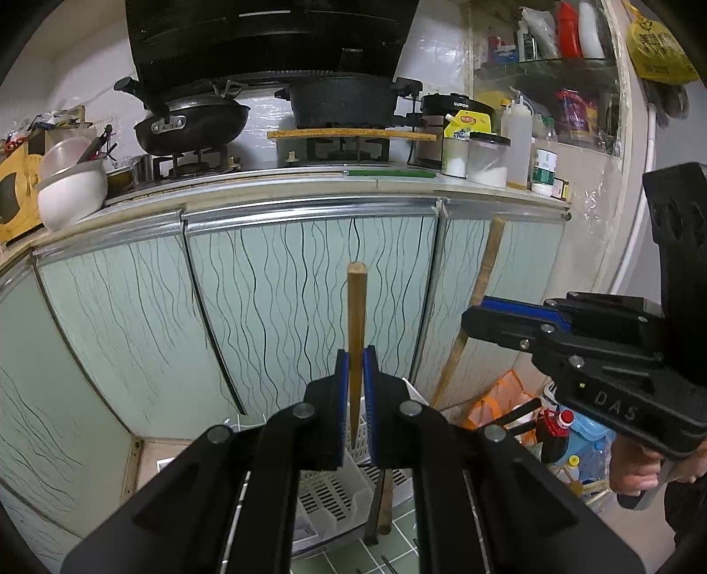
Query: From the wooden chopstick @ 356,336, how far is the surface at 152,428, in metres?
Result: 0.880 metres
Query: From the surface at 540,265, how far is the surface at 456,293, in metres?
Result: 0.292 metres
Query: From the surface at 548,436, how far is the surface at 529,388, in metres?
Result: 0.277 metres
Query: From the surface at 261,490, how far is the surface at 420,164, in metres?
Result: 0.936 metres
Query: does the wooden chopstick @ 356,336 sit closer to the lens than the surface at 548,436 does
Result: yes
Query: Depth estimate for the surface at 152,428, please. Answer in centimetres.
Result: 58.8 centimetres
